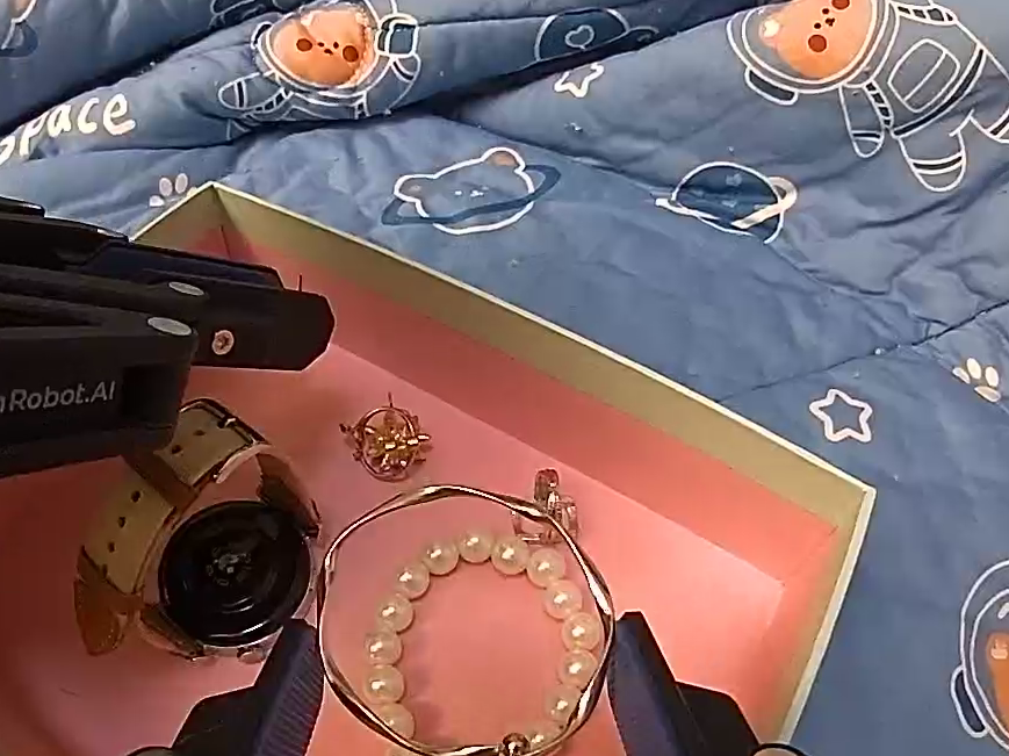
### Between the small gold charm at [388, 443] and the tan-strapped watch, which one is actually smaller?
small gold charm

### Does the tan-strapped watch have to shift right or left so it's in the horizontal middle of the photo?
right

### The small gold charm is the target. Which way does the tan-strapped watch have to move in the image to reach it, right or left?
right

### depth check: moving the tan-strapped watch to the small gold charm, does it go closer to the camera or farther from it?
farther

